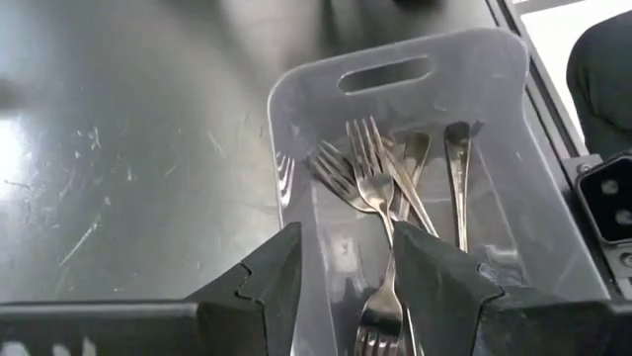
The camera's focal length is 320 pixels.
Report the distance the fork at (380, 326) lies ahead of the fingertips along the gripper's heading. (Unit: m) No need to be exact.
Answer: 0.05 m.
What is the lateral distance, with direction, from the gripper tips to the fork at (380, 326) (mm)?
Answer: Right by 25 mm.
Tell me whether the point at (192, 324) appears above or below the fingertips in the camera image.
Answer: Below.
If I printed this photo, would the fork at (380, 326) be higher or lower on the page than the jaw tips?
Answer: Lower.
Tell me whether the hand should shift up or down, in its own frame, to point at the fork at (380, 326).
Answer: Down.
